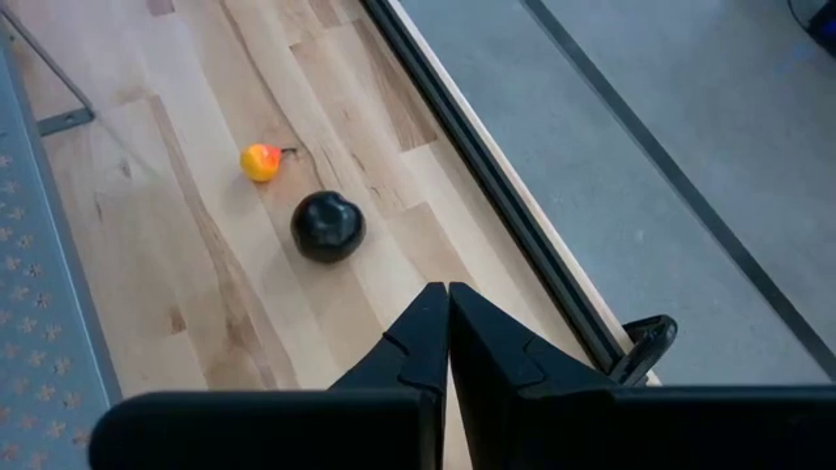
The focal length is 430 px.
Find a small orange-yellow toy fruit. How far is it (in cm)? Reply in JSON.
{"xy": [259, 156], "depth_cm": 35.4}
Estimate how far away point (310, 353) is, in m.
0.325
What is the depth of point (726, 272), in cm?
141.6
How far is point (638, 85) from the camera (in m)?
1.693
